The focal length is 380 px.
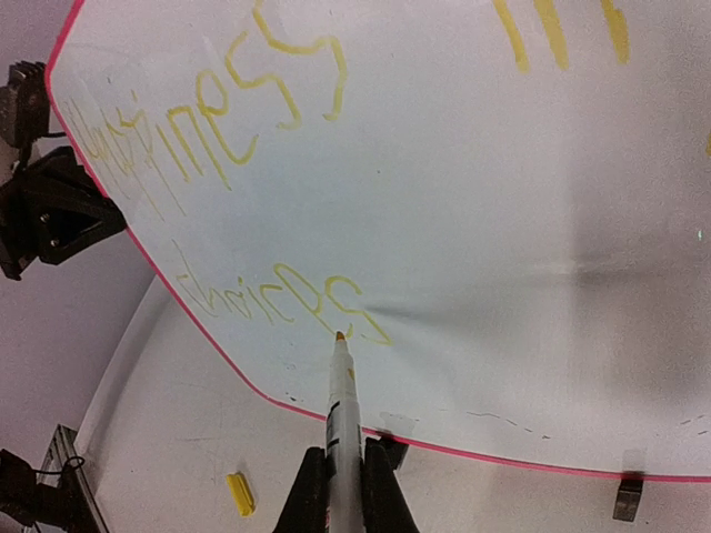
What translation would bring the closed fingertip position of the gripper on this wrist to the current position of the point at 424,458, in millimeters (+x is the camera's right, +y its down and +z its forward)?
(50, 76, 137)

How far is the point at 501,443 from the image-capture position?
173 millimetres

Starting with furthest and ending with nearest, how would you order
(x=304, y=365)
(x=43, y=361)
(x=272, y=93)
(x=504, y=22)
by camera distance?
1. (x=43, y=361)
2. (x=304, y=365)
3. (x=272, y=93)
4. (x=504, y=22)

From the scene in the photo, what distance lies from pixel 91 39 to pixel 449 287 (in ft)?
0.60

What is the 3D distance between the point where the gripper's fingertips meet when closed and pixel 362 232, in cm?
7.1

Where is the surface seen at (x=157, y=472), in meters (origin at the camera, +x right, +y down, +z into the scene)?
(-0.224, 0.242, 0.368)

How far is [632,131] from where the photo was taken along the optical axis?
6.4 cm

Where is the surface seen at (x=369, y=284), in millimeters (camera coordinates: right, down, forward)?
(8, 7, 144)

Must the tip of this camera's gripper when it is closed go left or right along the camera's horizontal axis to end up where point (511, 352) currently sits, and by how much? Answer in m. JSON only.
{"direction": "right", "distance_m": 0.059}

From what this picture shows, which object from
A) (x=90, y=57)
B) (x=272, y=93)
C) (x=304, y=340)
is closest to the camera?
(x=272, y=93)

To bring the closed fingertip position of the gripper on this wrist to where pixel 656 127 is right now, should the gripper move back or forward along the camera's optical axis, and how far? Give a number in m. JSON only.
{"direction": "back", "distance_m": 0.033}

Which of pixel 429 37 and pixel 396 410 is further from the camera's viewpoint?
pixel 396 410

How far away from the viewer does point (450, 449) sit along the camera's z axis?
0.670ft

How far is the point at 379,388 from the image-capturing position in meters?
0.19

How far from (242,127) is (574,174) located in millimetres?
102

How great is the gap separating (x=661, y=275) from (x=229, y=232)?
165 millimetres

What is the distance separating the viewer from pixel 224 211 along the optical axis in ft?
0.52

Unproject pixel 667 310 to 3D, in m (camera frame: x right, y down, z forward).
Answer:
(0.094, 0.013, 0.085)

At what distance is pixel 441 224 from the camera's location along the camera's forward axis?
0.362 feet

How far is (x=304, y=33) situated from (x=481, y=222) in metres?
0.07

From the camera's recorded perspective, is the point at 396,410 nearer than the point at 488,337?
No

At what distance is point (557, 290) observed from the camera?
0.342 feet

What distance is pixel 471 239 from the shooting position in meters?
0.11

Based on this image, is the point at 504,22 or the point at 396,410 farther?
the point at 396,410

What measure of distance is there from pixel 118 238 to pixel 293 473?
0.55 m

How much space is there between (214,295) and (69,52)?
0.533ft

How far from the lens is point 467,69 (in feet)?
0.25
